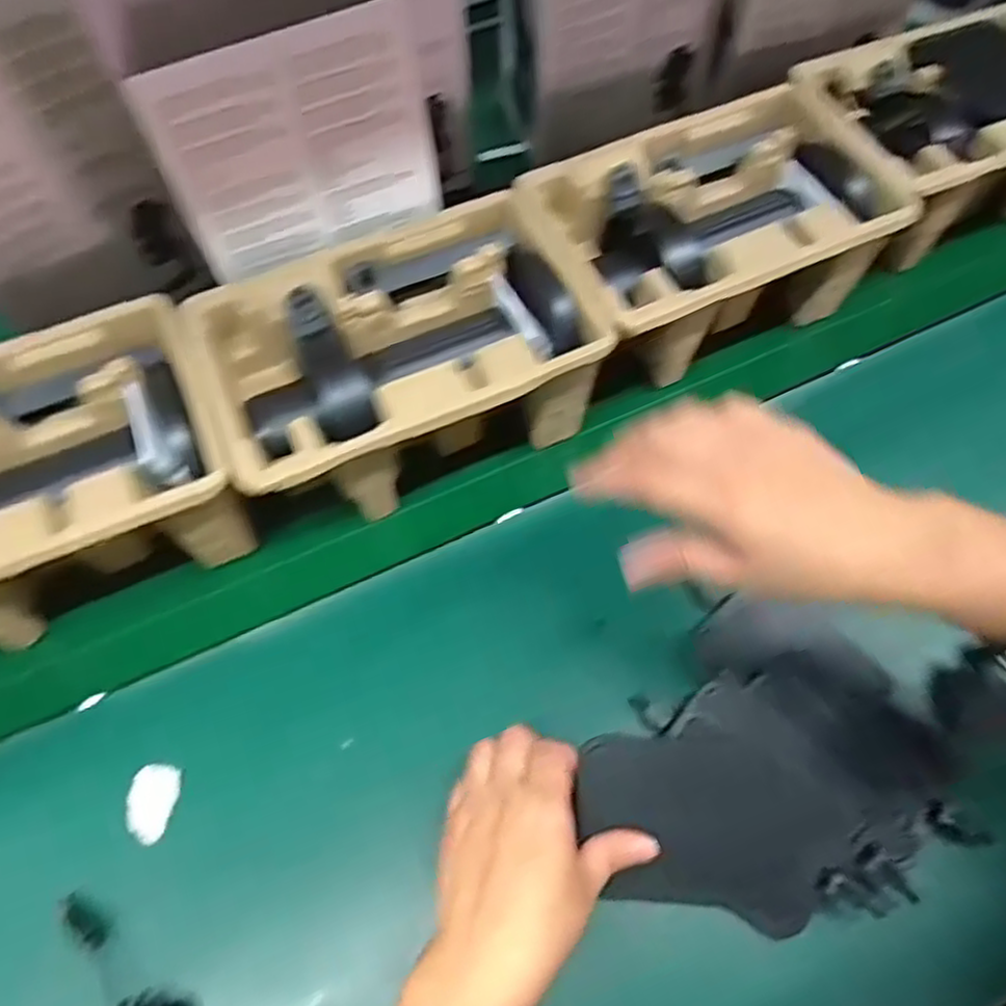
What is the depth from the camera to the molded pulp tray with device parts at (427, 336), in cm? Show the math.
Opposite edges: (222, 444), (604, 311)
Physical size across the view ≈ 26.0 cm
Size in the image = sqrt((604 - 222)^2 + (444 - 311)^2) = 404 px
Focal length ≈ 740 px
Depth = focal length * physical size / size in the image = 740 * 26.0 / 404 = 47.6 cm
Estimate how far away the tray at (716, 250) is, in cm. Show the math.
Opposite edges: (584, 286), (881, 157)
Physical size across the view ≈ 23.0 cm
Size in the image = sqrt((881 - 584)^2 + (286 - 157)^2) = 324 px
Depth = focal length * physical size / size in the image = 740 * 23.0 / 324 = 52.5 cm
